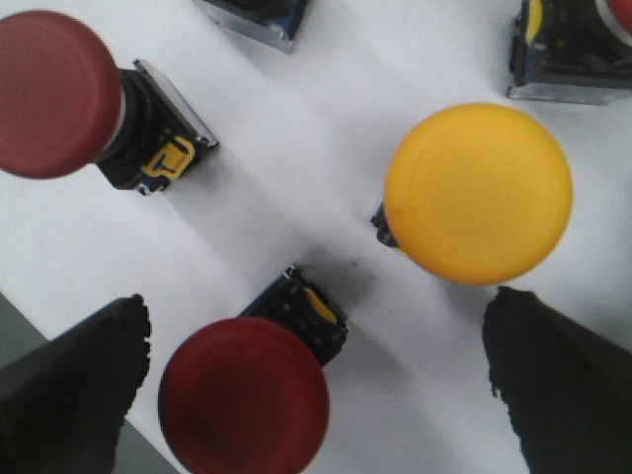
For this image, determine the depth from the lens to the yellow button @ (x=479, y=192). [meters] roughly 0.100 m
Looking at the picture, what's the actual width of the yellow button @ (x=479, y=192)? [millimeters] roughly 37 mm
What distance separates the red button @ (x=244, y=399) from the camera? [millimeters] roughly 106 mm
